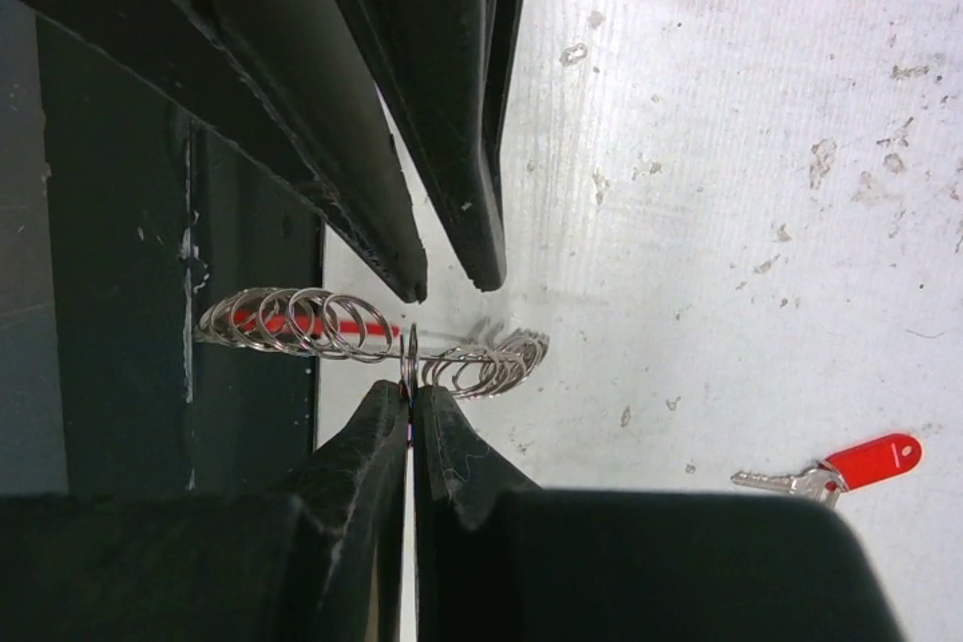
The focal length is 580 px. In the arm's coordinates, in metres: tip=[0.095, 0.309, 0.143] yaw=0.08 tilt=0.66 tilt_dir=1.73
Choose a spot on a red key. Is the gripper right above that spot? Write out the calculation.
Red key: pixel (884, 458)
Going straight down, the gripper lands at: (431, 298)
Offset right in the image ≈ 0.230 m
Offset up in the image ≈ -0.078 m
Image right, in the arm's axes = (cos(yaw), sin(yaw)) = (cos(0.08), sin(0.08)) = (0.997, 0.080)
Image up, in the arm's axes = (-sin(yaw), cos(yaw)) = (-0.080, 0.997)
Move = offset right × image right + offset up × image up = 0.230 × (0.997, 0.080) + (-0.078) × (-0.080, 0.997) = (0.236, -0.059) m
Target = tip + move = (0.095, 0.309) + (0.236, -0.059) = (0.331, 0.250) m
Distance to move = √(0.236² + (-0.059)²) = 0.243 m
Lined up (within 0.02 m)? 0.243 ≥ 0.02, so no
